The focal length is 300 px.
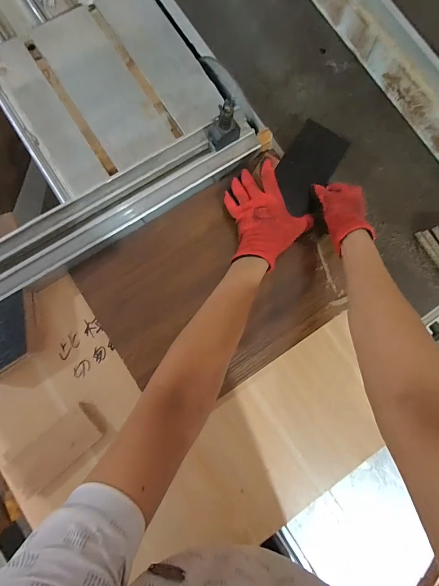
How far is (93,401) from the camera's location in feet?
1.650

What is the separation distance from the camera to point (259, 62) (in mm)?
637

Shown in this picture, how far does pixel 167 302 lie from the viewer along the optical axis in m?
0.519

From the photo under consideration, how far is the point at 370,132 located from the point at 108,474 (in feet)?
2.399

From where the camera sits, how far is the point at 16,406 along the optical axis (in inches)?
19.71

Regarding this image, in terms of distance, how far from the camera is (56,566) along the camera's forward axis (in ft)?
0.686

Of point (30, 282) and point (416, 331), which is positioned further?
point (30, 282)

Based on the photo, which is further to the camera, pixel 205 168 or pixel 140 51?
pixel 140 51

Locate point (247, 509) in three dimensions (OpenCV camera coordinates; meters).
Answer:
(0.046, 0.357, 0.497)

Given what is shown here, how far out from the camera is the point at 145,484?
0.865ft

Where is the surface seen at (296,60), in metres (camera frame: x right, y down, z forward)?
(0.162, -0.487, 0.632)

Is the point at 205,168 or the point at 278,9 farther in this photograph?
the point at 278,9

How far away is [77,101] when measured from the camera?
1.909 feet

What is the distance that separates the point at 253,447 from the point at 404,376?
11.53 inches

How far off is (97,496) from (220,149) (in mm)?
511

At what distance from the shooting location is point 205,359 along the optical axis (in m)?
0.361

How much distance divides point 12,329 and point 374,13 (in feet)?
2.864

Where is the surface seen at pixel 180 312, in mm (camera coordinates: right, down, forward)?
(-68, 34, 521)

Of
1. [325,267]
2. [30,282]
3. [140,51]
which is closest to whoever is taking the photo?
[30,282]

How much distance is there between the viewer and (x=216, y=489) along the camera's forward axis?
511 millimetres

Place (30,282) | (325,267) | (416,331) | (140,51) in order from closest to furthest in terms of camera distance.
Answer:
1. (416,331)
2. (30,282)
3. (325,267)
4. (140,51)

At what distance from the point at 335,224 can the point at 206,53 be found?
0.463m

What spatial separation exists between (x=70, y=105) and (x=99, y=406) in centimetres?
56.2
